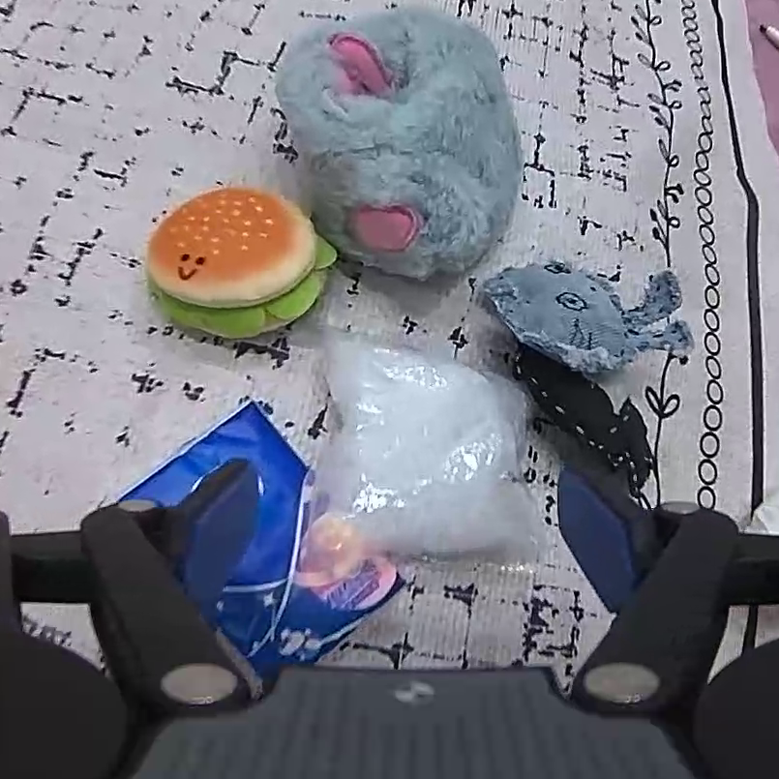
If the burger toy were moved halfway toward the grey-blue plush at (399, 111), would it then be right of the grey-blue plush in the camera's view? No
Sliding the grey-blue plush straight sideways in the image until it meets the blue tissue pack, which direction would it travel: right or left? Left
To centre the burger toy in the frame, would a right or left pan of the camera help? Left
